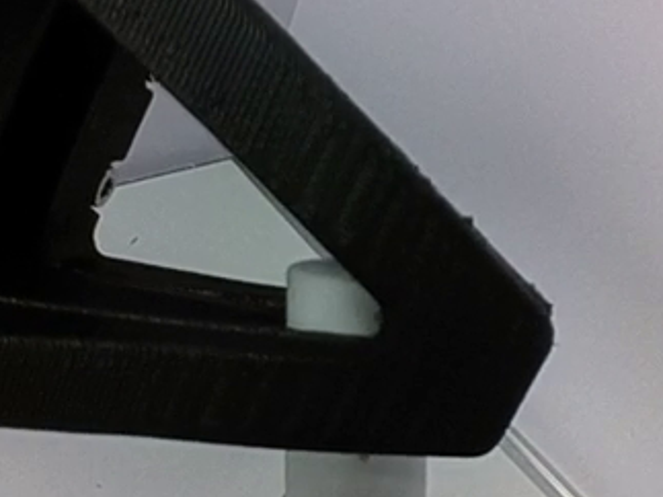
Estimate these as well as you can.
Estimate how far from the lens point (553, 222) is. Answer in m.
Maybe 0.664 metres.
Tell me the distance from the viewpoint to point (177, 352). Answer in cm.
Point (177, 352) sits about 6.5 centimetres away.
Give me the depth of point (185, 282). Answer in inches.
Estimated at 3.5 inches.
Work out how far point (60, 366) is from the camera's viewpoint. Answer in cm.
6.3 centimetres, roughly.
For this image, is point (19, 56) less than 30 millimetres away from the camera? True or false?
False.
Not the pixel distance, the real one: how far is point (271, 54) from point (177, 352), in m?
That's roughly 0.028 metres.
